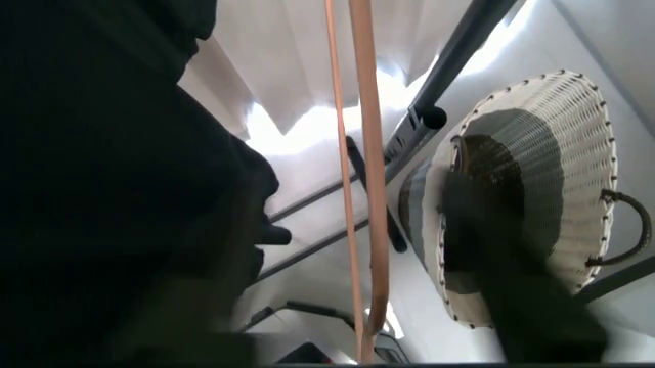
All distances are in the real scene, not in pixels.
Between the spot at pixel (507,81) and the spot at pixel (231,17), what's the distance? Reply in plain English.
In the real scene, the spot at pixel (507,81) and the spot at pixel (231,17) are separated by 95.7 cm, point to point.
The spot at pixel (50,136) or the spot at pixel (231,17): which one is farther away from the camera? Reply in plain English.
Checking the spot at pixel (50,136) against the spot at pixel (231,17), the farther from the camera turns out to be the spot at pixel (231,17).
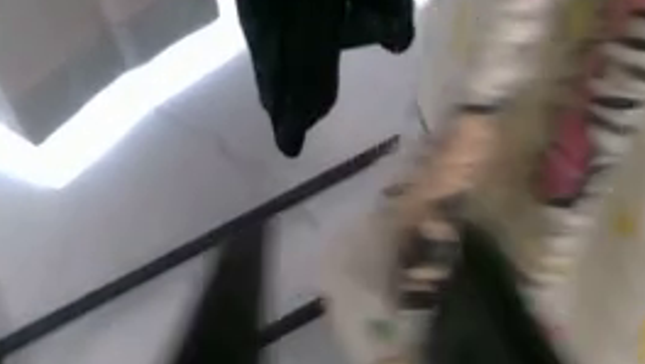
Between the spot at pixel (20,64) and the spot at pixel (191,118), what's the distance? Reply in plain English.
In the real scene, the spot at pixel (20,64) and the spot at pixel (191,118) are separated by 21.1 cm, point to point.
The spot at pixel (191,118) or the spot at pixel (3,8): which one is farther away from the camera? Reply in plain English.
Checking the spot at pixel (191,118) against the spot at pixel (3,8), the farther from the camera turns out to be the spot at pixel (191,118).
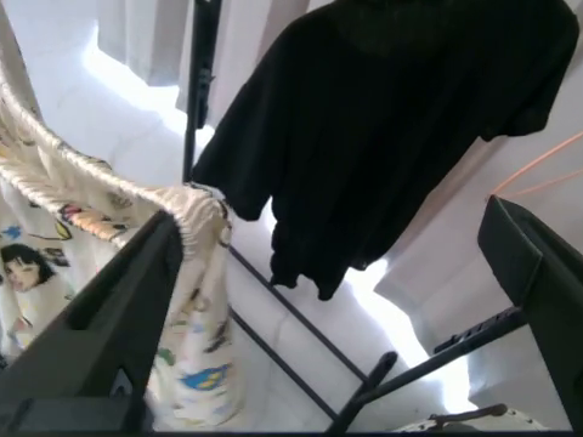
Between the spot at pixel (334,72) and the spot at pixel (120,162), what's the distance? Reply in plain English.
In the real scene, the spot at pixel (334,72) and the spot at pixel (120,162) are separated by 104.2 cm, point to point.
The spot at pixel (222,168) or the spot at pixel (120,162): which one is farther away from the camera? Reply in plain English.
Checking the spot at pixel (222,168) against the spot at pixel (120,162), the farther from the camera turns out to be the spot at pixel (120,162).
